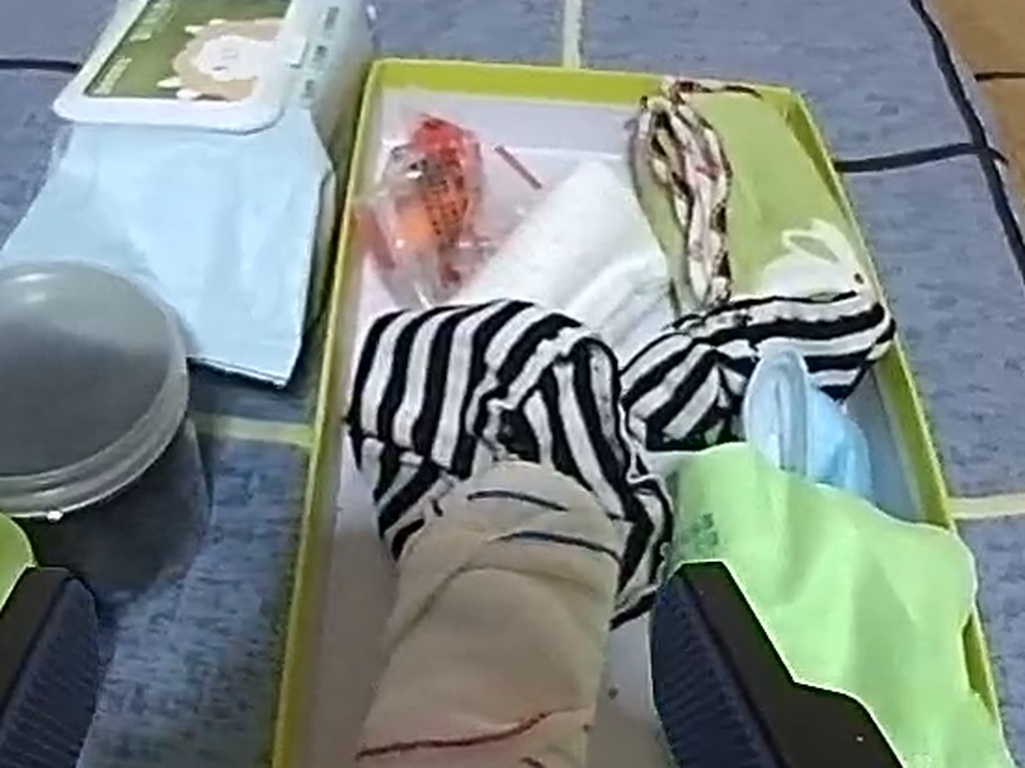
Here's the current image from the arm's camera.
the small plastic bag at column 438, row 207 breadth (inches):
1.7
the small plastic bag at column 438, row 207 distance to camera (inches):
13.0
